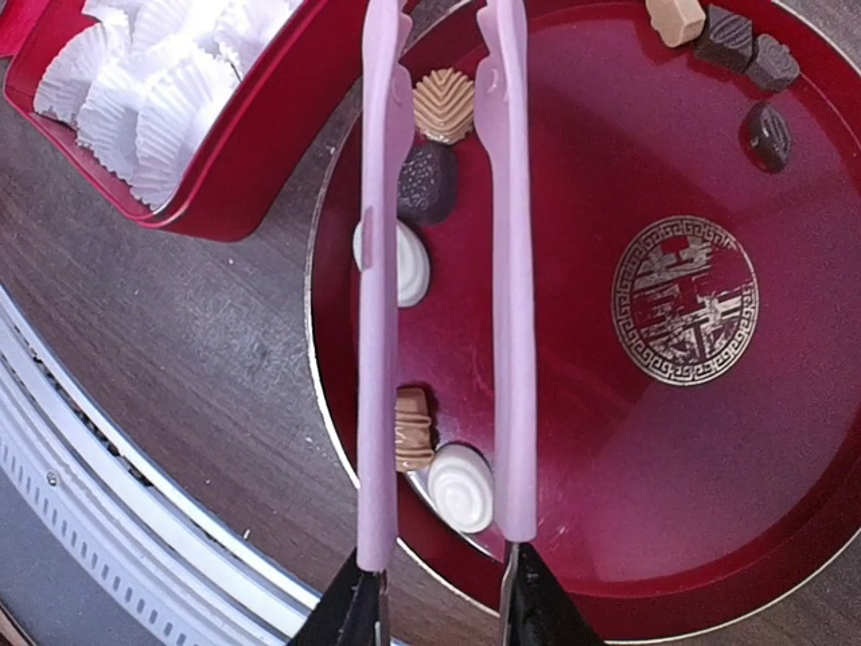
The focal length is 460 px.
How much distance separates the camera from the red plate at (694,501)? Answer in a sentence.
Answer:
The camera is 17.2 centimeters from the red plate at (694,501).
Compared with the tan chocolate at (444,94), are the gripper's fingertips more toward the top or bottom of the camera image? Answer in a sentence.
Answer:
The gripper's fingertips are closer to the bottom edge than the tan chocolate at (444,94).
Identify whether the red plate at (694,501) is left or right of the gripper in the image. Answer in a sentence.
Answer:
I'm going with right.
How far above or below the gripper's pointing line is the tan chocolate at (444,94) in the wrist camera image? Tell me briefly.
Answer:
About 10.1 centimeters up.
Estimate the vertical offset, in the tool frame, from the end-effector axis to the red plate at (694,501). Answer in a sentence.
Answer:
The gripper's vertical error to the red plate at (694,501), expressed in its own frame, is 5.7 centimeters down.
